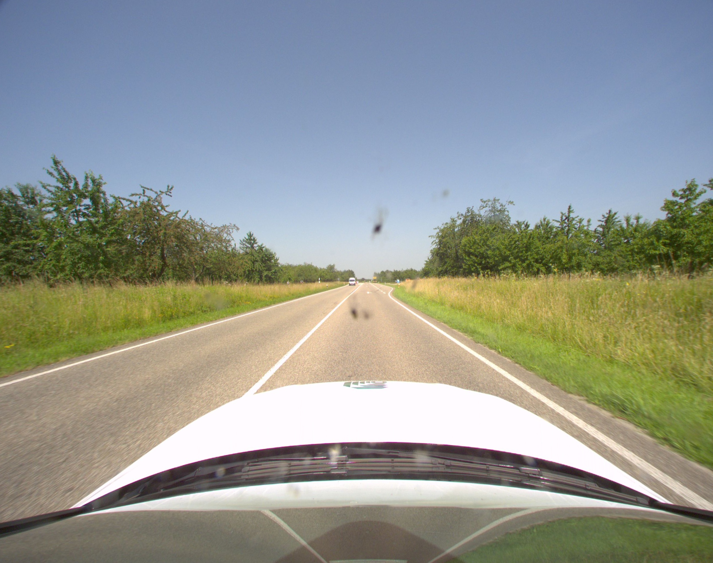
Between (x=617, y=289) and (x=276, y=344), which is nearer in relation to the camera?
(x=276, y=344)

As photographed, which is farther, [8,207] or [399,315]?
[8,207]

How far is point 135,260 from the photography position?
2173 centimetres

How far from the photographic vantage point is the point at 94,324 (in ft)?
28.4

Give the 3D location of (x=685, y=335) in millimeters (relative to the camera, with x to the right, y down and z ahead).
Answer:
(5894, 993, 4861)

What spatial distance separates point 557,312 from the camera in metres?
7.36

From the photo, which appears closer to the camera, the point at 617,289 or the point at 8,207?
the point at 617,289

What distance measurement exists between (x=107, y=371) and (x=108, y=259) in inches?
665

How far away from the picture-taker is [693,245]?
527 inches

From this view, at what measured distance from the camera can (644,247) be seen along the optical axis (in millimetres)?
14923

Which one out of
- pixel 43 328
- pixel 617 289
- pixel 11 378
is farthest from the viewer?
pixel 617 289

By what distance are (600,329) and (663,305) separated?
1.65 metres

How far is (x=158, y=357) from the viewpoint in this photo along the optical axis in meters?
5.51

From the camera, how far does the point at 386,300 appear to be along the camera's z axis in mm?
20830

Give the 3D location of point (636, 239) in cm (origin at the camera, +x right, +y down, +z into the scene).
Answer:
(1606, -234, 1558)

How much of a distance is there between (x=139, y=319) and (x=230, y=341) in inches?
218

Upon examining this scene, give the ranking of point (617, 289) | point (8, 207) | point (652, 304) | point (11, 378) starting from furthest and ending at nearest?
1. point (8, 207)
2. point (617, 289)
3. point (652, 304)
4. point (11, 378)

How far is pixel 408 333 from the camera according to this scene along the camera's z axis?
7.68 meters

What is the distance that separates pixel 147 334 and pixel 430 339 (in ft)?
25.8

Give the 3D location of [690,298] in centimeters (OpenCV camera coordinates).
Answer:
(705, 39, 572)

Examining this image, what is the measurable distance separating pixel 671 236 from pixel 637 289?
12.1 meters

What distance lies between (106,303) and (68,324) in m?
1.79

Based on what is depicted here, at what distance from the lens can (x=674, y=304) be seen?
5609 mm
